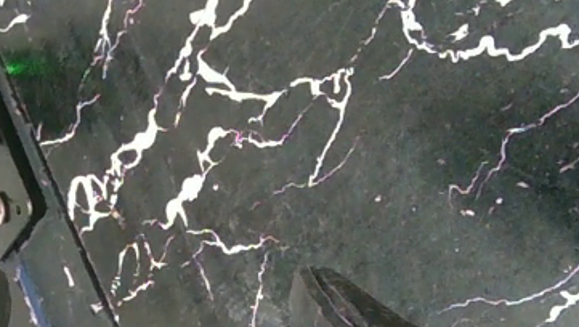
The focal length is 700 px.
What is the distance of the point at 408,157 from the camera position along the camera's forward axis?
210 millimetres

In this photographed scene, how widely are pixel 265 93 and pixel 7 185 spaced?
20.5 centimetres

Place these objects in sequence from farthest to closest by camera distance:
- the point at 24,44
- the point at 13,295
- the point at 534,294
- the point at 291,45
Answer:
the point at 13,295 → the point at 24,44 → the point at 291,45 → the point at 534,294

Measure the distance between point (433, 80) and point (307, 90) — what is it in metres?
0.045

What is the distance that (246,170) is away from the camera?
255 mm

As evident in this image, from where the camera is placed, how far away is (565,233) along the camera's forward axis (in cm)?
18.4

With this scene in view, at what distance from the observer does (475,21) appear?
0.632ft

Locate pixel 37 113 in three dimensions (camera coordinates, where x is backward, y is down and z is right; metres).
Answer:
(-0.352, -0.027, -0.132)

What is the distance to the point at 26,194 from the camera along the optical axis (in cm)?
36.2

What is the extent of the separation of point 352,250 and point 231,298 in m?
0.064

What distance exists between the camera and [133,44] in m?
0.289

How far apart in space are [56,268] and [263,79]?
19.1cm

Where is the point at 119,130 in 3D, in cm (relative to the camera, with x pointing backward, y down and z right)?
(-30.4, -1.5, -7.6)

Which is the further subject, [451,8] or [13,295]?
[13,295]

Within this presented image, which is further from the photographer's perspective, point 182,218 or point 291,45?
point 182,218

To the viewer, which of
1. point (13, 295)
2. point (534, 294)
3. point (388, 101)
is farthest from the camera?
point (13, 295)

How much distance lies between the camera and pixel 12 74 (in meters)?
0.365

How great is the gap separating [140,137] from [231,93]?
0.197 ft

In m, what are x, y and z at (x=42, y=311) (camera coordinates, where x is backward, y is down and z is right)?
(-0.381, 0.085, -0.142)

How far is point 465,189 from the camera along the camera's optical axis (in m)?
0.200

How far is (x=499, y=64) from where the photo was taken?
0.190m

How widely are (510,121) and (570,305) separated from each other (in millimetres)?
49

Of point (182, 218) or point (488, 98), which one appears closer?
point (488, 98)
